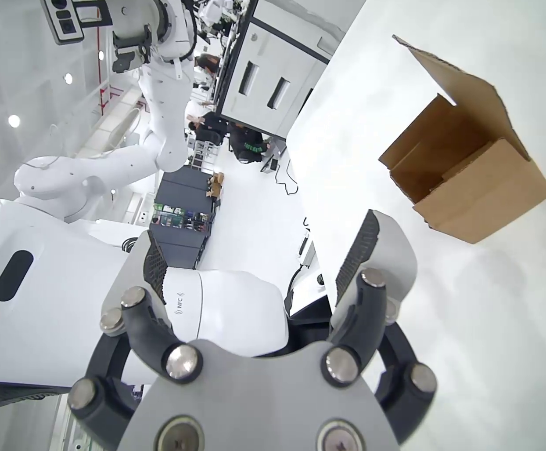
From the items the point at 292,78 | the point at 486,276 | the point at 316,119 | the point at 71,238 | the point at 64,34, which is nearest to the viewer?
the point at 486,276

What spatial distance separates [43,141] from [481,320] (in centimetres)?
657.8

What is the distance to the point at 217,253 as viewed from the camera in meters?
4.010

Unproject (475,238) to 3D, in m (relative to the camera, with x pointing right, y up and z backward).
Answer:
(0.201, -0.014, -0.202)

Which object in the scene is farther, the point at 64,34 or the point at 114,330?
the point at 64,34

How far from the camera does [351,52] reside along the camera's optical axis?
0.445m

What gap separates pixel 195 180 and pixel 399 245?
511.0 cm

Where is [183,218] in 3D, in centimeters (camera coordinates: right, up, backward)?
(-204.2, 13.7, -463.8)

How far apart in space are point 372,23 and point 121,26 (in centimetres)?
45.5

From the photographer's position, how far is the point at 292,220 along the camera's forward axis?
6.142 ft

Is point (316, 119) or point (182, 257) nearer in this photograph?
point (316, 119)

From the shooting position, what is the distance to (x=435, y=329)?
0.227 m

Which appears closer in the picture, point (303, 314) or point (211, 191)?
point (303, 314)

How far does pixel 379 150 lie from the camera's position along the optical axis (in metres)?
0.344

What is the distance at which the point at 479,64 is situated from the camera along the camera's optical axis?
0.226 meters

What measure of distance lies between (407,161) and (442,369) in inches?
8.65

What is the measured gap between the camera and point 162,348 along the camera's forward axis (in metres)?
0.062

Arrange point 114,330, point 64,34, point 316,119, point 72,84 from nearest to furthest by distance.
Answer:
point 114,330 → point 64,34 → point 316,119 → point 72,84

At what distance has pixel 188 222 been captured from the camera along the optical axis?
4.664m

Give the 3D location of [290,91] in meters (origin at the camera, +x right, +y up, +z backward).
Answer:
(0.063, 0.528, -0.812)

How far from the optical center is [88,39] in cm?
435.0

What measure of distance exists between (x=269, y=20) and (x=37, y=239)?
81.4cm

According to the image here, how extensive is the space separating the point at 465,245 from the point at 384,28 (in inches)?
16.59
